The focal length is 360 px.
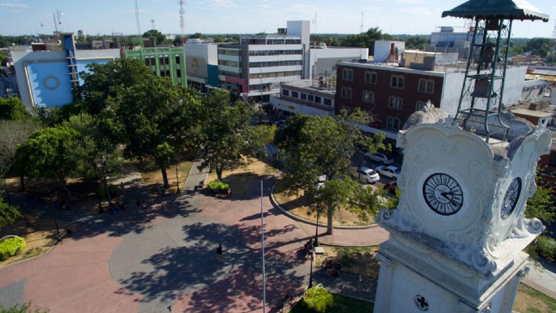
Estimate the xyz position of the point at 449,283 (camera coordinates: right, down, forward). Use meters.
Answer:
(6.35, 4.71, 13.27)

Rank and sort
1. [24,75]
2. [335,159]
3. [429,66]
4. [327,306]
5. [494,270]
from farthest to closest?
1. [24,75]
2. [429,66]
3. [335,159]
4. [327,306]
5. [494,270]

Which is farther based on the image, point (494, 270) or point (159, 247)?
point (159, 247)

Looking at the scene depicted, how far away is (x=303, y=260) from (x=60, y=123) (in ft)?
113

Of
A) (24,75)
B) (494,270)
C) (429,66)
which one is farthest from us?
(24,75)

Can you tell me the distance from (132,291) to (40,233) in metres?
12.1

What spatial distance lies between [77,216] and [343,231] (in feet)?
77.5

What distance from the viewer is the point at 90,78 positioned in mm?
50824

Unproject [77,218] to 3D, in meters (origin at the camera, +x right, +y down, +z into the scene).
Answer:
(-17.69, 5.48, 32.04)

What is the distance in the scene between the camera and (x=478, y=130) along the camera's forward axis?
1520cm

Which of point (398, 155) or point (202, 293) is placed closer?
point (202, 293)

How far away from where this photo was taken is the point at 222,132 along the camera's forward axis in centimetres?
3423

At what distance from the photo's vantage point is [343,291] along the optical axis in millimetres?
23155

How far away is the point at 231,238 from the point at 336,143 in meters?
11.3

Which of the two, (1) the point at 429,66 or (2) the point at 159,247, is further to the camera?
(1) the point at 429,66

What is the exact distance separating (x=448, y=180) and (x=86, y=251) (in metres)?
25.9

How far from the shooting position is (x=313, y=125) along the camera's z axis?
94.4 feet

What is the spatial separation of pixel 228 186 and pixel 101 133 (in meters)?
13.2

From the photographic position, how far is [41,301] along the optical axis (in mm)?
22482

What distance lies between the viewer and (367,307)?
2158cm

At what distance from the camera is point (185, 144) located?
3512 centimetres

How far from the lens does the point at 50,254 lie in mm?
27063

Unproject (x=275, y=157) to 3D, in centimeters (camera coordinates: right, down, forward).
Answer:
(-29, 13, 3855)
